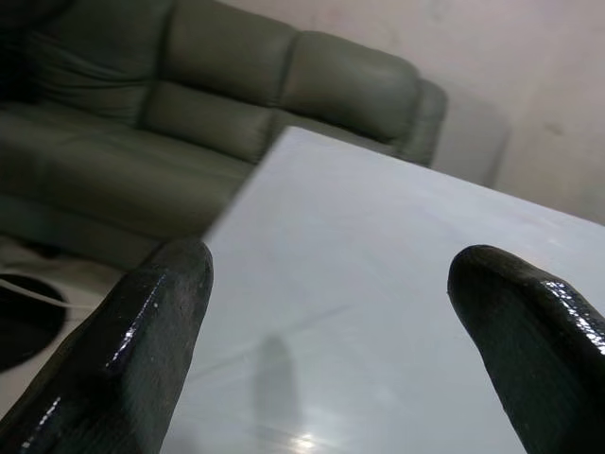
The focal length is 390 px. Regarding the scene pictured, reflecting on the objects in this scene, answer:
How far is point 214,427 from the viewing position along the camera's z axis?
176mm

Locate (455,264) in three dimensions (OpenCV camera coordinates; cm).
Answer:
(3.8, 0.9, 10.0)

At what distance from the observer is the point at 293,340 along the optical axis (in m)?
0.24

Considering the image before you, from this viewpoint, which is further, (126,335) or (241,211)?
(241,211)

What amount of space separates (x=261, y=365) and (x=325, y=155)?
1.731ft

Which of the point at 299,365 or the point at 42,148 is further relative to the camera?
the point at 42,148

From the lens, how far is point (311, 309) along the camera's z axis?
27.8 cm

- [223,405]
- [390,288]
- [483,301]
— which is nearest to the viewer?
[483,301]

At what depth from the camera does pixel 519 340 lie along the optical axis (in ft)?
0.24

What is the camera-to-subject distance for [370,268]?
363 millimetres

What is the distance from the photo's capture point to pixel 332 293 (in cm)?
30.5

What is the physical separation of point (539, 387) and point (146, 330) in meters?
0.07

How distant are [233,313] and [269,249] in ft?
0.32

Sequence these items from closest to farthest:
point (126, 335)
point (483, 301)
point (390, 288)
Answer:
point (126, 335), point (483, 301), point (390, 288)

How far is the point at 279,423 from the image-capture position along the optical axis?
189 millimetres

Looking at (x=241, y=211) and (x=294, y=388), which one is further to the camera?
(x=241, y=211)

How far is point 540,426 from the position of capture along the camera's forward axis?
6.9 cm

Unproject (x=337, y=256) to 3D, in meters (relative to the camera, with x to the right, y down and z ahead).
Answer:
(0.028, 0.027, 0.365)

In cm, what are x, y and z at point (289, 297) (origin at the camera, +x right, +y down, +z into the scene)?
(-1.4, 5.1, 28.4)

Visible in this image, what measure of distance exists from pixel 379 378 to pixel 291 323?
0.215 ft

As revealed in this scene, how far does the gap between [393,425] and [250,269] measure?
149mm

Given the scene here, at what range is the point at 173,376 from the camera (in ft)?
0.25
